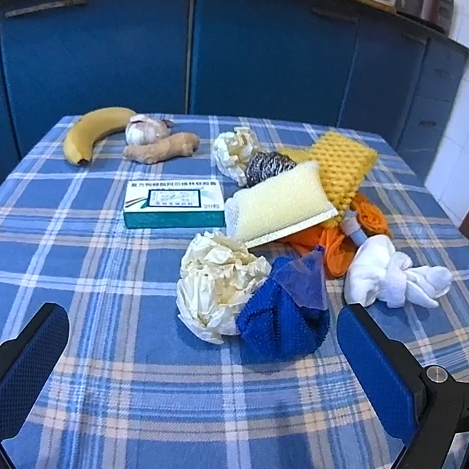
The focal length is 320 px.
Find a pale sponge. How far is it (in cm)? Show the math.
Position in the image: (286, 203)
Edge pixels: (226, 227), (322, 188)
Size in pixels = √((322 − 226)² + (227 − 188)²) = 104 px
Actual size ≈ 8.3 cm
Depth = focal length × actual size / size in pixels = 320 × 8.3 / 104 = 25.5 cm
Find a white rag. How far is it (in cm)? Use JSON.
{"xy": [381, 271], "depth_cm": 21.4}
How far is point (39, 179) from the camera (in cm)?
33.7
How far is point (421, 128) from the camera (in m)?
1.068
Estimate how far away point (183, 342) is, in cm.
19.8
